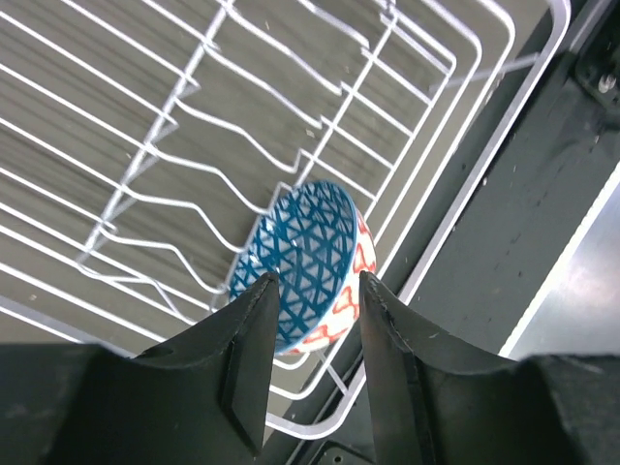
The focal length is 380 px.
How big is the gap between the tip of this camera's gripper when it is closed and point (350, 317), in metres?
0.08

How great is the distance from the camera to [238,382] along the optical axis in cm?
8.0

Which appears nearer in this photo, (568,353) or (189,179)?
(189,179)

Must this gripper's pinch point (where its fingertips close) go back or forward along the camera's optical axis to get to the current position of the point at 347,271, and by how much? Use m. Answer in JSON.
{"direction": "forward", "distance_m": 0.062}

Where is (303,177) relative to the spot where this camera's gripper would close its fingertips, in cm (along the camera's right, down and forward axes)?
(-1.0, -6.5, 16.5)

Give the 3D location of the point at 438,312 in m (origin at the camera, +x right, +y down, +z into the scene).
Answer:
(0.116, 0.074, 0.354)

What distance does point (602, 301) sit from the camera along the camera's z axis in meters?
0.39

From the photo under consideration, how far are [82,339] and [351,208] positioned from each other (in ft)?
0.77

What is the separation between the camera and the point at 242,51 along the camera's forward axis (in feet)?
0.96

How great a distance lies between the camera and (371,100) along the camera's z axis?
31.8cm

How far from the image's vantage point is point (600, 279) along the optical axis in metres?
0.39

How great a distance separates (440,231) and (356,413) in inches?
7.35

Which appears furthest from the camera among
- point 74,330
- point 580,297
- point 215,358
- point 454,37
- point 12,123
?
point 580,297

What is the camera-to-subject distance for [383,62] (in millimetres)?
316

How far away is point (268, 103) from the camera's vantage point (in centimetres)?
30.1

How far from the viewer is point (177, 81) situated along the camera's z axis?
285mm

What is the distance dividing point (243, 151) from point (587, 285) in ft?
1.21

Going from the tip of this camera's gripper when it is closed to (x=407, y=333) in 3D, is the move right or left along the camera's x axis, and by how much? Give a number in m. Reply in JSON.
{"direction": "right", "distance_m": 0.020}

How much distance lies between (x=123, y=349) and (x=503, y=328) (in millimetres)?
346

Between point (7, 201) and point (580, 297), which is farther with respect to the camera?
point (580, 297)

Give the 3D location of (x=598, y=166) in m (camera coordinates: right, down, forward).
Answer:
(0.281, -0.067, 0.371)

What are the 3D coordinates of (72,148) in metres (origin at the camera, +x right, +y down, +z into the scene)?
(-0.179, -0.062, 0.276)

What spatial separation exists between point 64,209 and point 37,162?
3.8 cm

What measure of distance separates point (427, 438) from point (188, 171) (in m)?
0.27

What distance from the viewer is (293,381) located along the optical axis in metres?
0.33

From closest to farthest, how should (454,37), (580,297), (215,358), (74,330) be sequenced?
(215,358) → (74,330) → (454,37) → (580,297)

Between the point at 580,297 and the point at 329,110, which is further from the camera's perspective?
the point at 580,297
